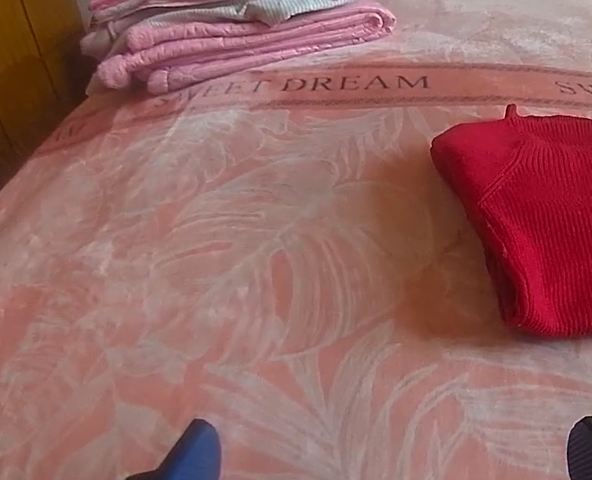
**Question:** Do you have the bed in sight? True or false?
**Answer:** true

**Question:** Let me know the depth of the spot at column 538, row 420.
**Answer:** 242mm

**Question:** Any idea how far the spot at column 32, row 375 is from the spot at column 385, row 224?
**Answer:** 333mm

